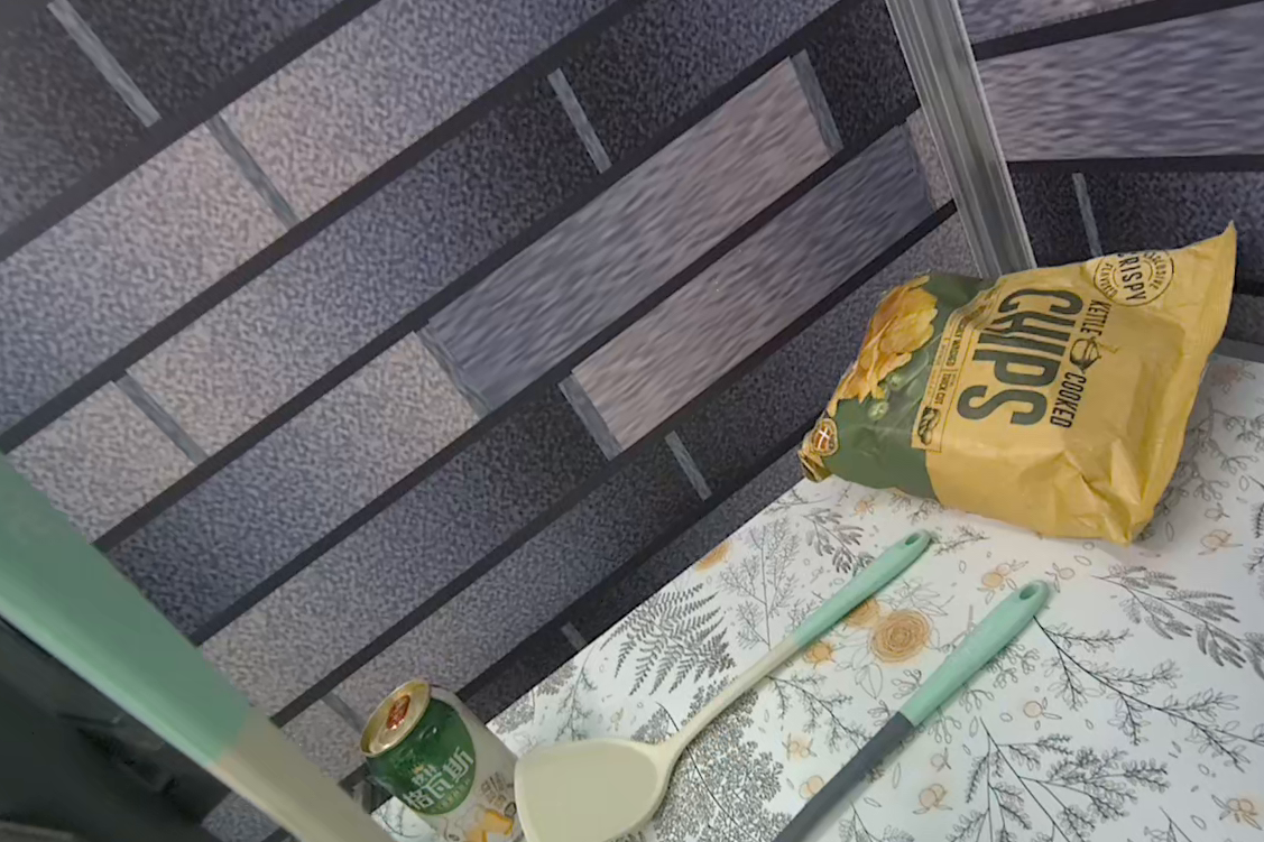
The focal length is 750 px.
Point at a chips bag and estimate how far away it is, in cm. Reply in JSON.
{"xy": [1011, 400], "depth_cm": 46.4}
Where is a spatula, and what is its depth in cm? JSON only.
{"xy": [584, 787], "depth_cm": 47.7}
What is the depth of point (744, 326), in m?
0.648
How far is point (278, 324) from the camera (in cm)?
53.0
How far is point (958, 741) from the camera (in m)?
0.399
